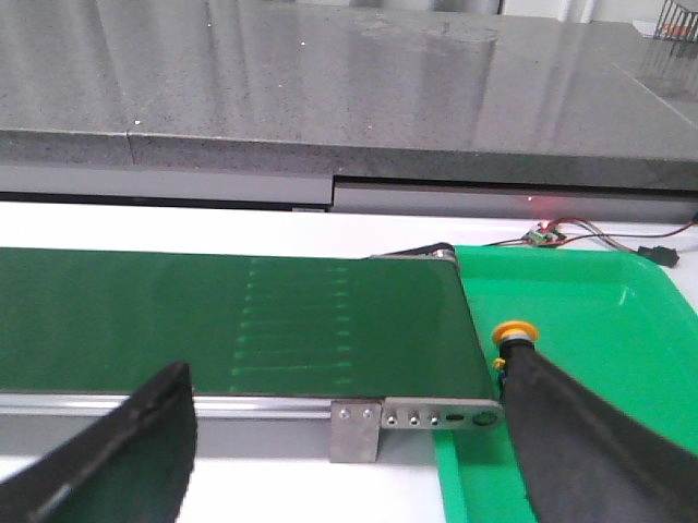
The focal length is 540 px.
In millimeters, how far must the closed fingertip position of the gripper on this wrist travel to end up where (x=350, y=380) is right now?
252

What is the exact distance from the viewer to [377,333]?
0.40 metres

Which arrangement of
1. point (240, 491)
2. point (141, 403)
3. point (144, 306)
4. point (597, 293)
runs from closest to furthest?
point (141, 403), point (240, 491), point (144, 306), point (597, 293)

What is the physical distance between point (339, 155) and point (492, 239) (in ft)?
0.66

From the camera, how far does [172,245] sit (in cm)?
57.7

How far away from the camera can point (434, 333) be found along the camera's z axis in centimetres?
40.2

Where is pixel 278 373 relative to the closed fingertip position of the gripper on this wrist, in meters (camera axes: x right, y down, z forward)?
(-0.048, 0.052, 0.247)

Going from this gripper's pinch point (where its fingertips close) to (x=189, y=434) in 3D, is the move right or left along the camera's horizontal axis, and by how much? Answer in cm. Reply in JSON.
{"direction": "left", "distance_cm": 3.4}

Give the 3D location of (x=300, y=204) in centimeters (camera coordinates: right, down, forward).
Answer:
(-5.4, -5.4, 64.7)

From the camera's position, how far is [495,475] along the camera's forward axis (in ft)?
1.28

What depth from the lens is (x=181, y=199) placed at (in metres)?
0.64

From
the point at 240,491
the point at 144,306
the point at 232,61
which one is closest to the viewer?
the point at 240,491

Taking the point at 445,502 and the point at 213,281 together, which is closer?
the point at 445,502

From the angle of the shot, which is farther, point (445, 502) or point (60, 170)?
point (60, 170)

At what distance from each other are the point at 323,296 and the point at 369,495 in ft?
0.48

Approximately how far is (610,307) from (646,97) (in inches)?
15.14

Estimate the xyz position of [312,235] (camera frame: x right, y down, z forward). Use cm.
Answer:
(-3.7, -1.5, 60.6)

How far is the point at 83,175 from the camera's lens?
23.88 inches

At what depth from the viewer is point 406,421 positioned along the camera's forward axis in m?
0.36

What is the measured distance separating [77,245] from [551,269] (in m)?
0.49

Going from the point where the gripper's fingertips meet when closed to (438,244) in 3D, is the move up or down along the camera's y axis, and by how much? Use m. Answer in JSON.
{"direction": "up", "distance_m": 0.036}

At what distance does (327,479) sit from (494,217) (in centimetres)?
39.7

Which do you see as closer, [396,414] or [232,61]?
[396,414]

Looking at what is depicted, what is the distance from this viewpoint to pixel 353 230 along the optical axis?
0.62 m

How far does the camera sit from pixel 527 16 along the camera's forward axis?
42.71 inches

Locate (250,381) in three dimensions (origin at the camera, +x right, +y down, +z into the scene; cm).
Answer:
(-6.3, 8.8, 35.6)

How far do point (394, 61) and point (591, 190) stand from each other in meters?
0.35
